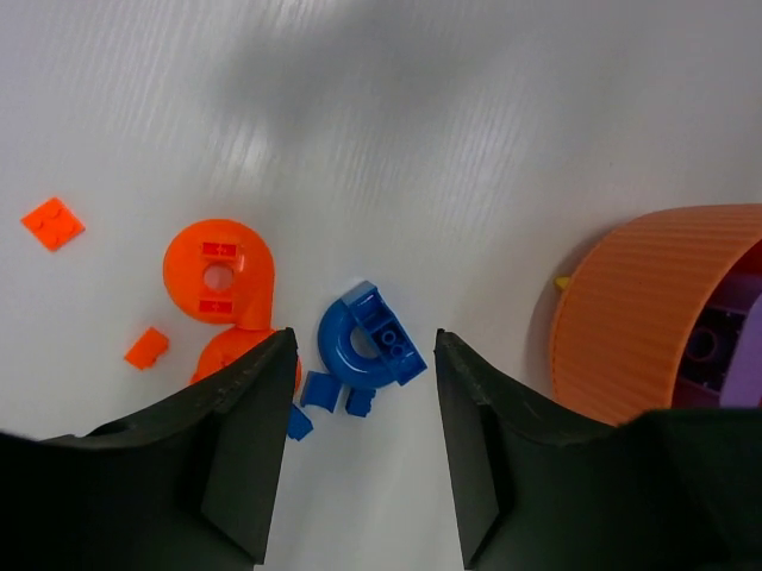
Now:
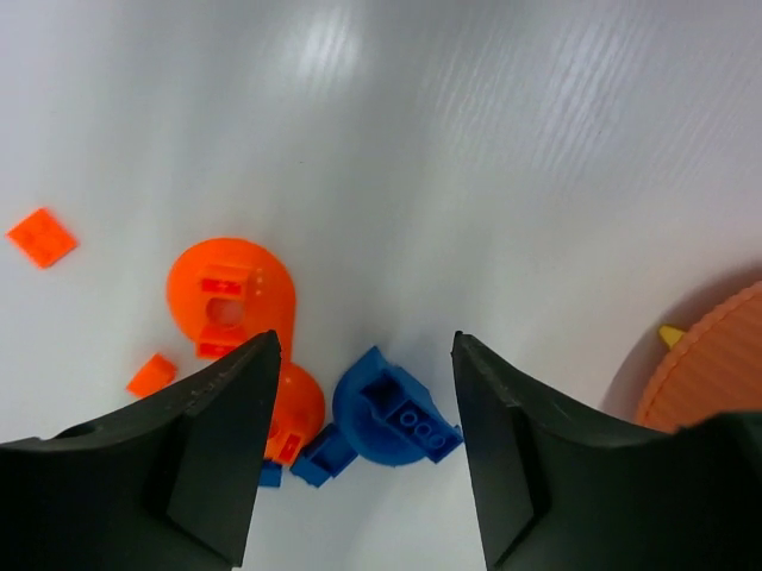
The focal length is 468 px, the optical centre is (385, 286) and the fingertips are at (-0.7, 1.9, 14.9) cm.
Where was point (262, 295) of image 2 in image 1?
[248, 266]
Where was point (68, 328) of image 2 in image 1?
[70, 306]
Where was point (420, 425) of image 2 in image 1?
[396, 346]
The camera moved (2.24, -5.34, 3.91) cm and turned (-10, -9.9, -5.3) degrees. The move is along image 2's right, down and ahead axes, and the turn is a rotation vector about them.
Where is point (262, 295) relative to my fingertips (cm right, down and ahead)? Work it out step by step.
Same point in image 1: (248, 266)
Lens distortion: small
Without the rotation = (248, 266) rotated by (10, 9.9, 5.3) degrees = (336, 176)
Shift in y = 176 - 295 = -119 px
Pixels from centre = 176 - 286 = -110 px
Depth = (focal length × move down - pixels from centre × move ahead) / shift = (468 × (-5.34) - (-110) × 3.91) / (-119) = (-2499.12 - (-430.1)) / (-119) = -2069.02 / (-119) = 17.4 cm
Right of the camera = (x - centre x) × depth / focal length = (262 - 385) × 17.4 / 468 = -4.6 cm
Down from the camera = (y - centre y) × depth / focal length = (295 - 286) × 17.4 / 468 = 0.3 cm
From the fingertips = (right, down, depth) - fingertips = (-4.6, 0.3, 17.4) - (-0.7, 1.9, 14.9) = (-3.9, -1.6, 2.5) cm
Would the fingertips close on that exact spot? no
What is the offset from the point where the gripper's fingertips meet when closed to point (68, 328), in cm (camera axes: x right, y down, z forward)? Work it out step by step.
Same point in image 1: (70, 306)
Lens distortion: small
Without the rotation = (70, 306) rotated by (10, 9.9, 5.3) degrees = (176, 202)
Shift in y = 202 - 328 = -126 px
Pixels from centre = 202 - 286 = -84 px
Depth = (focal length × move down - pixels from centre × move ahead) / shift = (468 × (-5.34) - (-84) × 3.91) / (-126) = (-2499.12 - (-328.44)) / (-126) = -2170.68 / (-126) = 17.2 cm
Right of the camera ≈ -11.8 cm
Down from the camera ≈ 1.6 cm
From the fingertips = (right, down, depth) - fingertips = (-11.8, 1.6, 17.2) - (-0.7, 1.9, 14.9) = (-11.1, -0.3, 2.3) cm
Would the fingertips close on that exact spot? no
